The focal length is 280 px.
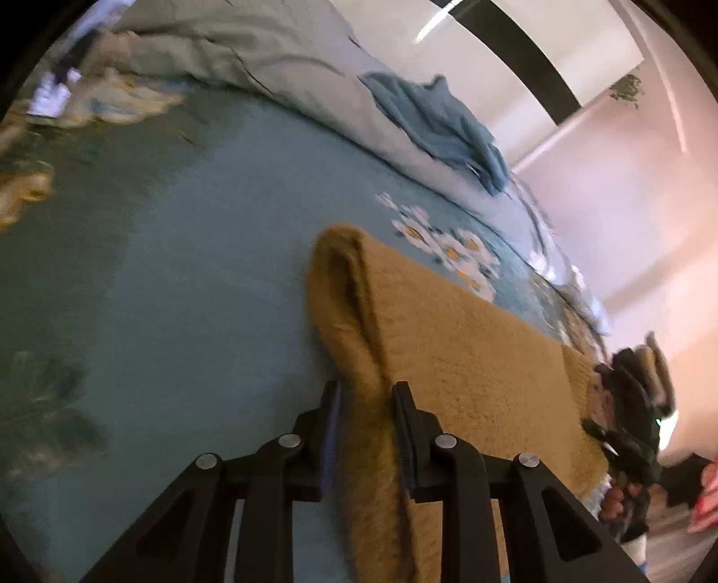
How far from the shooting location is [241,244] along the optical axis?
0.162m

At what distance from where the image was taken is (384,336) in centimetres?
13.3

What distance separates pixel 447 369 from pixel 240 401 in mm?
120

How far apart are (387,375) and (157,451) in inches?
4.56

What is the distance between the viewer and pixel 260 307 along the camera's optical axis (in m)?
0.151

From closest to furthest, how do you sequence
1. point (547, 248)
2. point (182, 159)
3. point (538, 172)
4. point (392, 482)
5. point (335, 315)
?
point (392, 482) < point (335, 315) < point (182, 159) < point (547, 248) < point (538, 172)

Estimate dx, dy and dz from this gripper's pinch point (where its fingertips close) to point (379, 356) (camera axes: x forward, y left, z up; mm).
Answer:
(0, -8, 15)

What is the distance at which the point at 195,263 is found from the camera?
13.8 centimetres

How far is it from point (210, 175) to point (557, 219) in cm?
310.9

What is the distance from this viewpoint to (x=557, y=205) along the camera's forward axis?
223.8 cm

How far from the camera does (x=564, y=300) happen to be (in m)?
0.645

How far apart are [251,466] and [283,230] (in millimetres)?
162

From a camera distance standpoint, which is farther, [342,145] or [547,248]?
[547,248]

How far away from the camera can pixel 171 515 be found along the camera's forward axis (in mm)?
43

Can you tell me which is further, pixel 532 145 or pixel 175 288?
pixel 532 145

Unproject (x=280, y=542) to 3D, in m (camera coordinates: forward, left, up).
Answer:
(0.042, 0.018, -0.049)

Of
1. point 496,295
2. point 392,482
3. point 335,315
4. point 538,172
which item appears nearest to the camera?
point 392,482

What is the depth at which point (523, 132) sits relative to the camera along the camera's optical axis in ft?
4.388

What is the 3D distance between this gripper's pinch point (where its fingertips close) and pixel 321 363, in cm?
3.7

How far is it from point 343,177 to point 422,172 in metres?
0.151

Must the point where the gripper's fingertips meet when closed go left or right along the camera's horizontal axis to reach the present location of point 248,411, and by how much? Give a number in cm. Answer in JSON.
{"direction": "left", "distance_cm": 5.6}

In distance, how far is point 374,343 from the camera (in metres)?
0.132

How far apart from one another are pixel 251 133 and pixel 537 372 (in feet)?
1.299

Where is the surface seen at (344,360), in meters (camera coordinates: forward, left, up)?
(0.129, 0.009, -0.021)

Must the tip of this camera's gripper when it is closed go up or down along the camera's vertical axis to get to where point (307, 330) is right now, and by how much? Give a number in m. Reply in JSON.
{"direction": "up", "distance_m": 0.026}

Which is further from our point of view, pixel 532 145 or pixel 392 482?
pixel 532 145

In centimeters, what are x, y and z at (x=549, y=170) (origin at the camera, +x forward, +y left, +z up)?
(234.7, -218.3, 169.6)
